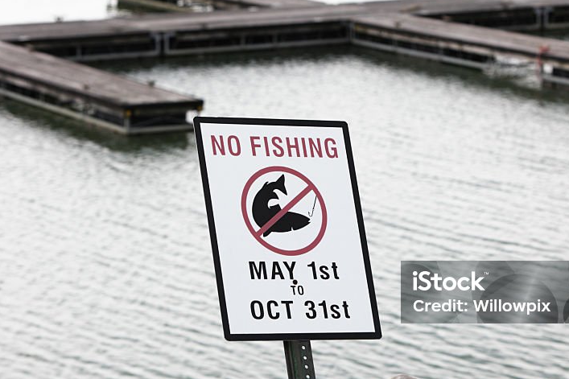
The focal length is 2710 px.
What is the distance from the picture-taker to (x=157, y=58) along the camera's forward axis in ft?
212

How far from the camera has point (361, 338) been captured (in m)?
11.2

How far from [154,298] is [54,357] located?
12.0 feet

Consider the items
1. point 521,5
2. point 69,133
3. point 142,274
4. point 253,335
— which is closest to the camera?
point 253,335

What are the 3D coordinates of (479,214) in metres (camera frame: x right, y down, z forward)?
(2.69, 0.34, 37.47)

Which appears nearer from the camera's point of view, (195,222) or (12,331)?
(12,331)

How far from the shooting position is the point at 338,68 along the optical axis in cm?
6094

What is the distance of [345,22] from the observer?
67.9 meters

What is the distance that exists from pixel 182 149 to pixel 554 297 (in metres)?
18.1

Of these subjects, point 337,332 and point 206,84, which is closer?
point 337,332

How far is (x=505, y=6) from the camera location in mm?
73885

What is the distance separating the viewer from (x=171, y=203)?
3890 cm

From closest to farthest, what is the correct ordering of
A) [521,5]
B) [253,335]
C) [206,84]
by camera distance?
[253,335]
[206,84]
[521,5]

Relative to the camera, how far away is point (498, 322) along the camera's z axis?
2945 centimetres

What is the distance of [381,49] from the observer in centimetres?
6555

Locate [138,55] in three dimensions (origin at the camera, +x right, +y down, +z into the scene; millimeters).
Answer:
(-3465, -3198, 64627)

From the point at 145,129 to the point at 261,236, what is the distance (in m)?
36.4

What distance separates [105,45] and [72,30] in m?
1.52

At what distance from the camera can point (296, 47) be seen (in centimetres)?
6695

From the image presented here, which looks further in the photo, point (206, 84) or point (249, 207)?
point (206, 84)

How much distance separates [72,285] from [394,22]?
115ft

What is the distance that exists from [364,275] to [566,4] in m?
63.0

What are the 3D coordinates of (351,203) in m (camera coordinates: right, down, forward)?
(0.28, 0.06, 11.40)
